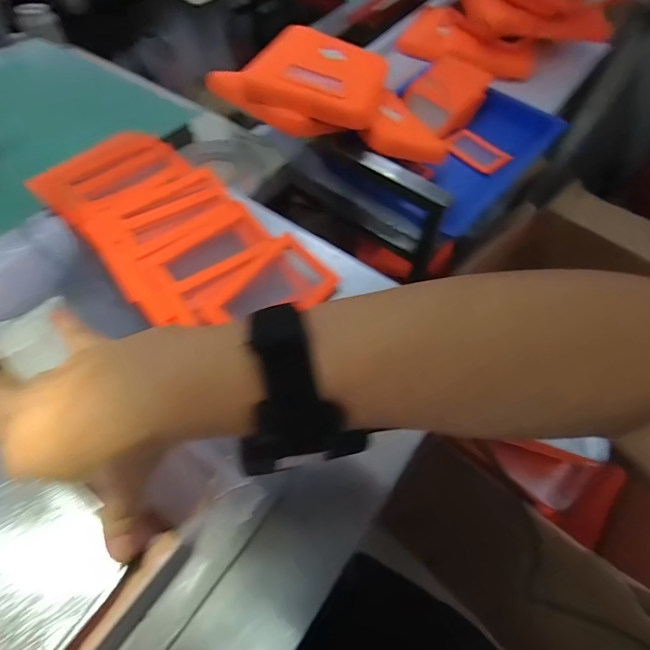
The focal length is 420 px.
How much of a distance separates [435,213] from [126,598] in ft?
1.637

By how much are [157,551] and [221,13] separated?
1.115 m

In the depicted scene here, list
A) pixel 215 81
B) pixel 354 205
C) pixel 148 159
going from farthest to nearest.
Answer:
pixel 354 205 → pixel 215 81 → pixel 148 159

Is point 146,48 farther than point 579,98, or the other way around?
point 579,98

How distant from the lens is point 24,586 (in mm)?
240

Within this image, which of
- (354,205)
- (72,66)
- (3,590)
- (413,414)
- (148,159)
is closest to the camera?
(413,414)

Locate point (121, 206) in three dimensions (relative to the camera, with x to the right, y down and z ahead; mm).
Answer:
(-175, -102, 356)

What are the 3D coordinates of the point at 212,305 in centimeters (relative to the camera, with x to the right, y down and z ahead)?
(-8.7, -1.5, 32.1)

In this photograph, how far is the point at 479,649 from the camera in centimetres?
42.8

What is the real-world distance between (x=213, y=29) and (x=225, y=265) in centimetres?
91.6

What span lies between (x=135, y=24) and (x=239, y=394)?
3.736 feet

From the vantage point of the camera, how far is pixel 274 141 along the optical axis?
2.107 feet

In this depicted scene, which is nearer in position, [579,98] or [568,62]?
[568,62]

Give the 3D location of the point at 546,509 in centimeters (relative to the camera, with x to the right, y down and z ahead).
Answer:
(26.7, 22.2, 50.0)

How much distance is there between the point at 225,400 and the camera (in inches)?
6.45

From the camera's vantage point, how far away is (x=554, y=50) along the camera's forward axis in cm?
80.6

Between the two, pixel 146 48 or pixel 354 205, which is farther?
pixel 146 48

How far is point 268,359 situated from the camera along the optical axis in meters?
0.164

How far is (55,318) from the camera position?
10.22 inches

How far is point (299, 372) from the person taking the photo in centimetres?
16.4

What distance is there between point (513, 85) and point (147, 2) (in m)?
0.830

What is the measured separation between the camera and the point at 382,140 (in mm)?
596

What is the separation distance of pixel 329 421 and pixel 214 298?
18.6 centimetres
